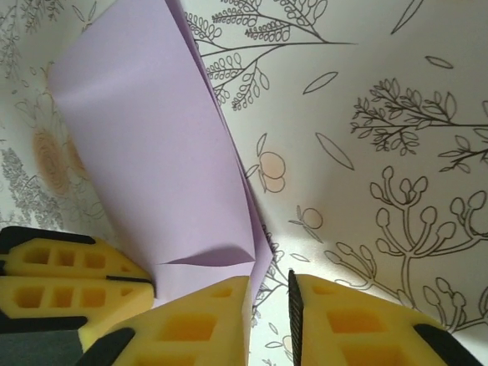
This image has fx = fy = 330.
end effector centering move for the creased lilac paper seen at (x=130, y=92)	Left by 2.2 inches / up by 1.7 inches.
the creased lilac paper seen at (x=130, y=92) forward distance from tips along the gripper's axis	2.5 inches.
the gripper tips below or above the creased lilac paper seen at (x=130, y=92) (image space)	Below.
